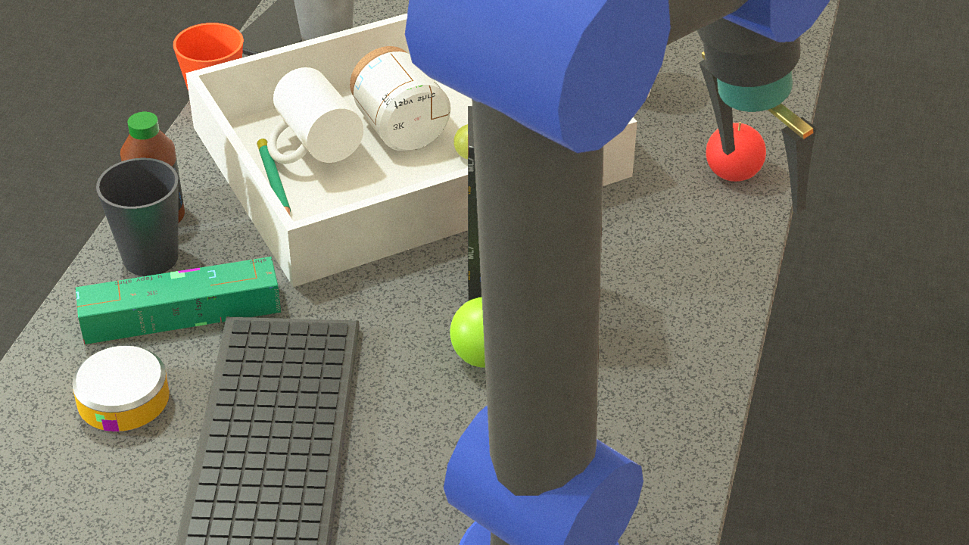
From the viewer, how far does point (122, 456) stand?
1.435 metres

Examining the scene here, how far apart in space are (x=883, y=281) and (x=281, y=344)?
1.341 metres

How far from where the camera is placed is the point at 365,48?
183.4cm

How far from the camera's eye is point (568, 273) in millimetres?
1026

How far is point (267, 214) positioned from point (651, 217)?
0.406 m

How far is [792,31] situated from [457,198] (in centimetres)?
58.0

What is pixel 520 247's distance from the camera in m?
1.008

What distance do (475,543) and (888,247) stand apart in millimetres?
1496

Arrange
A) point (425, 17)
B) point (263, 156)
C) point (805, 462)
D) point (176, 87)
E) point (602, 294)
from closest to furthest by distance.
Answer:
point (425, 17)
point (602, 294)
point (263, 156)
point (805, 462)
point (176, 87)

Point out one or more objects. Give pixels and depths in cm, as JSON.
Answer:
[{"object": "cup", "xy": [144, 225], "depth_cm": 155.9}, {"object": "marker", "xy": [272, 173], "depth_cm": 171.6}]

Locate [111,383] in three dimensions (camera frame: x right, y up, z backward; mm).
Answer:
(-342, -102, -1454)

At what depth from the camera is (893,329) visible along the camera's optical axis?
2.481 meters

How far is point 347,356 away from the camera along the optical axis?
59.52 inches

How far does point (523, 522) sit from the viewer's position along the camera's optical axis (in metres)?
1.194

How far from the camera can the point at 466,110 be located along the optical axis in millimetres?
1824

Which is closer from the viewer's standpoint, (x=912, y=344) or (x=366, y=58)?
(x=366, y=58)

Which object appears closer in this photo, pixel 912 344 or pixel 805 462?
pixel 805 462

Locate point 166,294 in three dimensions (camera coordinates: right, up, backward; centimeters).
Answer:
(-30.8, -2.2, -153.9)
